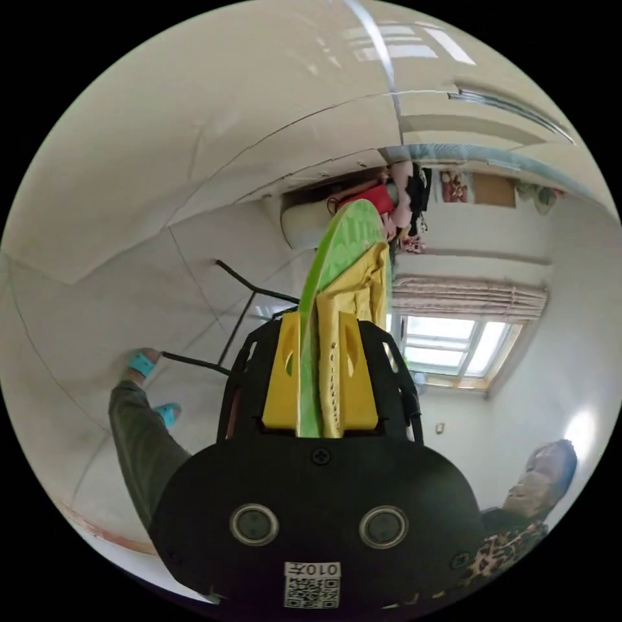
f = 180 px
What is the depth value of the surface at [440, 180]?
a: 0.8 m
b: 0.5 m
c: 1.4 m
-> c
What is the depth value of the surface at [408, 261]?
a: 2.0 m
b: 3.2 m
c: 4.9 m
d: 7.6 m
-> a
What is the depth value of the surface at [191, 420]?
a: 1.5 m
b: 0.8 m
-> b
What is the depth value of the surface at [449, 366]?
a: 5.6 m
b: 3.1 m
c: 10.2 m
d: 18.5 m
-> b
